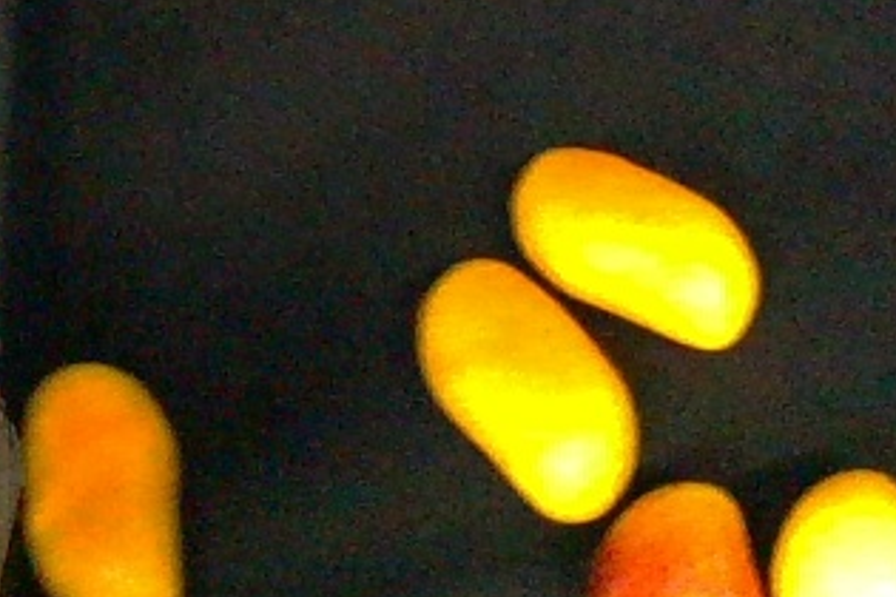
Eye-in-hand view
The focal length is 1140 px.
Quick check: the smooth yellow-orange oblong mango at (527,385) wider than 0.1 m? Nope.
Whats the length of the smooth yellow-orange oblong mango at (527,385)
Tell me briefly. About 0.11 m.
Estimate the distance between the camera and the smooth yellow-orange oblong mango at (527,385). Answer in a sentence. I'd say 0.45 m.
